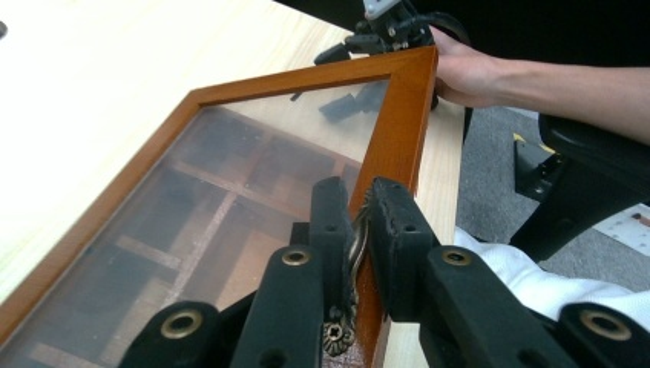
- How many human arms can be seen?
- Just one.
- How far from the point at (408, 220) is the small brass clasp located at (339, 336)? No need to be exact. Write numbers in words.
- Three centimetres
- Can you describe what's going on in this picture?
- Black gripper fingers are closed around an ornate metal handle on a wooden-framed case with a clear panel, which shows divided compartments behind it. The case rests on a pale wooden tabletop. On the right, a person's arm reaches toward another black device at the far corner of the frame.
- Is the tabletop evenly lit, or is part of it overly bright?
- The left part of the tabletop is very bright and looks washed out.
